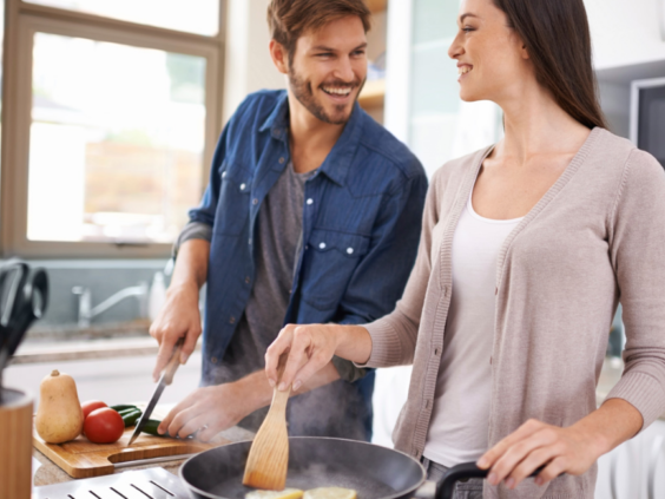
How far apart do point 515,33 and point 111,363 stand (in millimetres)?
2102

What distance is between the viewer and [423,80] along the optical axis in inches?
111

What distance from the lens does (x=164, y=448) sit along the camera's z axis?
3.90 feet

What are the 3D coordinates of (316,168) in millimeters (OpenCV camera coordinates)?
(-36, -183, 1614)

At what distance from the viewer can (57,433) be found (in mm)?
1187

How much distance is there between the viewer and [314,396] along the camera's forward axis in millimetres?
1552

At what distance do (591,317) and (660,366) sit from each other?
0.37 ft

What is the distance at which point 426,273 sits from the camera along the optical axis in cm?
128

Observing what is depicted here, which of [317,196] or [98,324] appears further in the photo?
[98,324]

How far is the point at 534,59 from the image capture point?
1129 millimetres

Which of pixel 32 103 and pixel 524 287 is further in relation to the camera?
pixel 32 103

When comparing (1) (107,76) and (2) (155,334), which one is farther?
(1) (107,76)

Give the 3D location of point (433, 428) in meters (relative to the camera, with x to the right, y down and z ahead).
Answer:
(0.16, 0.29, 1.17)

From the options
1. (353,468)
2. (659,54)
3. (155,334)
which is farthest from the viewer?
(659,54)

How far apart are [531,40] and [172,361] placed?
2.76 ft

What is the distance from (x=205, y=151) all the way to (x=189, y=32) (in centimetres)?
58

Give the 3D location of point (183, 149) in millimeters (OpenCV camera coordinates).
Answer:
(-741, -498, 3565)

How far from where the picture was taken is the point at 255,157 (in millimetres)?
1674

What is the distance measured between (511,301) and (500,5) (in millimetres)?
478

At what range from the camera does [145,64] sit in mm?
3407

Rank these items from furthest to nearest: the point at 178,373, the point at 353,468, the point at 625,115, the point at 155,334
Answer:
1. the point at 178,373
2. the point at 625,115
3. the point at 155,334
4. the point at 353,468

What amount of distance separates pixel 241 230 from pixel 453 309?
2.06 feet

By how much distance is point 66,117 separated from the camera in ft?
10.5
